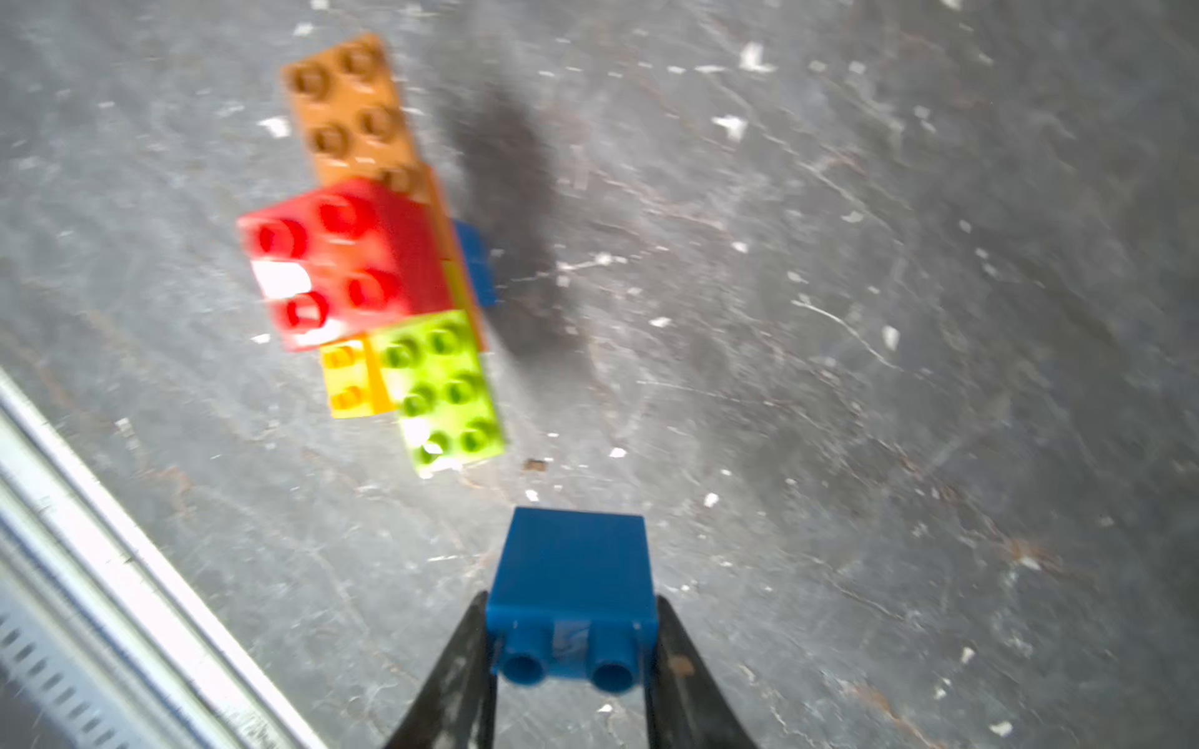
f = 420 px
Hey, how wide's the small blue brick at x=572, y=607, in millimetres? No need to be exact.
32mm.
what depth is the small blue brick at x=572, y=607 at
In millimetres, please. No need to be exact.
79mm.
